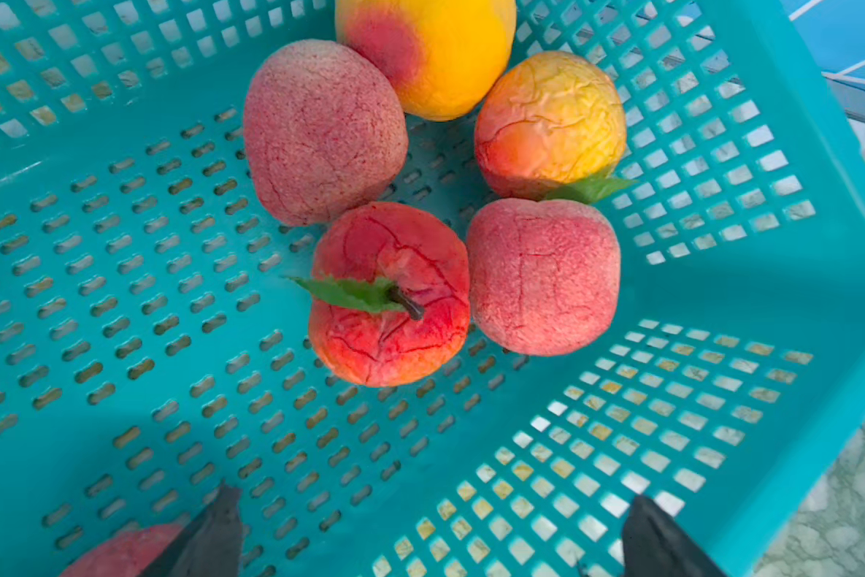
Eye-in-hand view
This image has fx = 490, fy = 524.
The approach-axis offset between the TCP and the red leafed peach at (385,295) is 9 cm.
